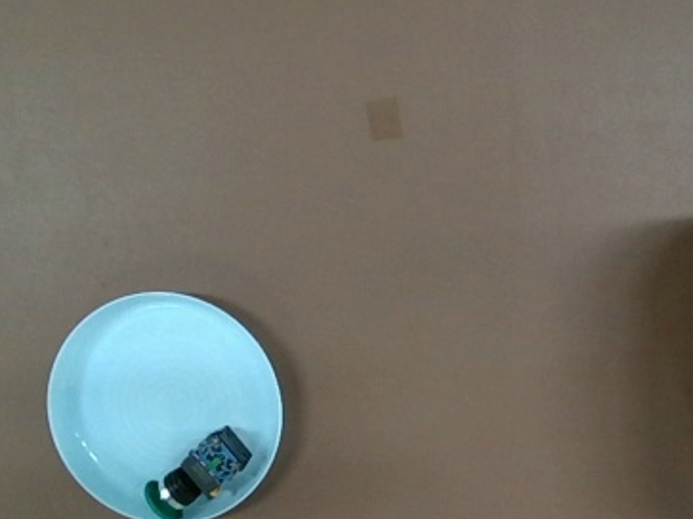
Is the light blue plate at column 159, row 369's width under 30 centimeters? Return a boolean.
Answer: true
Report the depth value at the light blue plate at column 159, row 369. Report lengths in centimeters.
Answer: Estimated at 57.8 centimeters.
